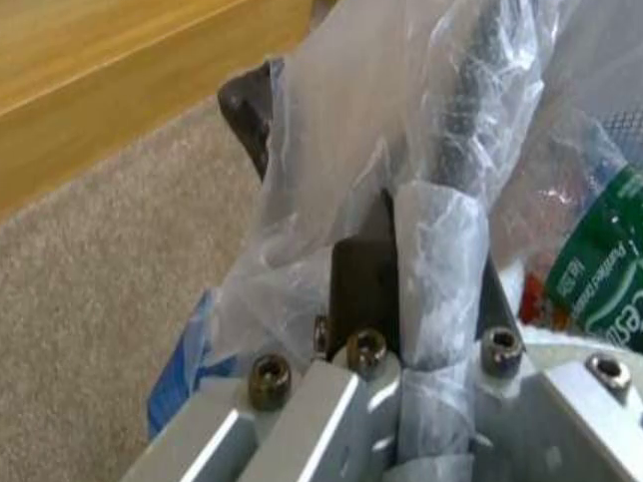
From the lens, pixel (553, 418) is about 81 mm away.
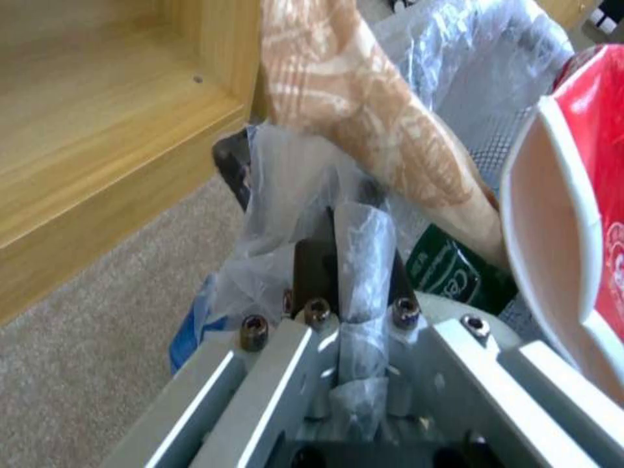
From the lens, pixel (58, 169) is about 336 mm away.
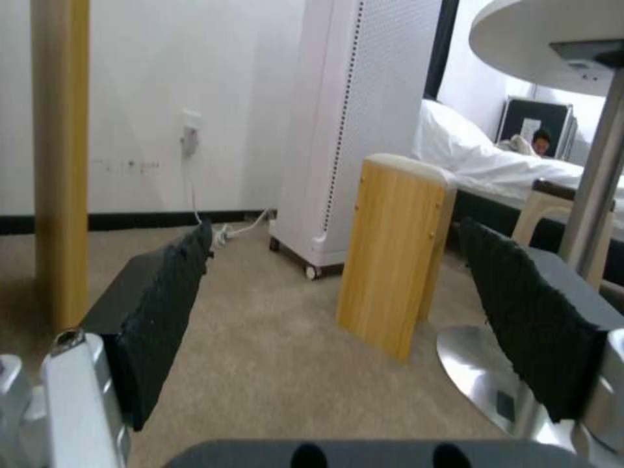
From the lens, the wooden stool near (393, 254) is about 893 mm away.
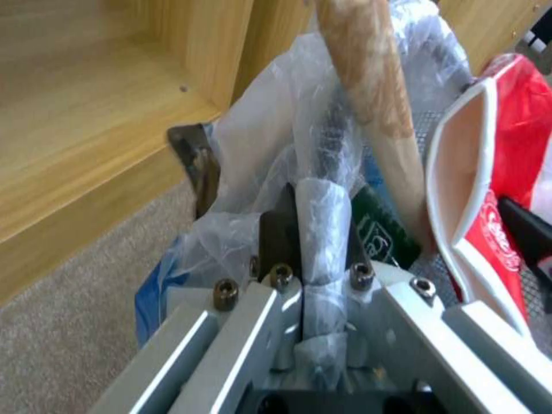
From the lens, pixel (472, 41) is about 878 mm away.
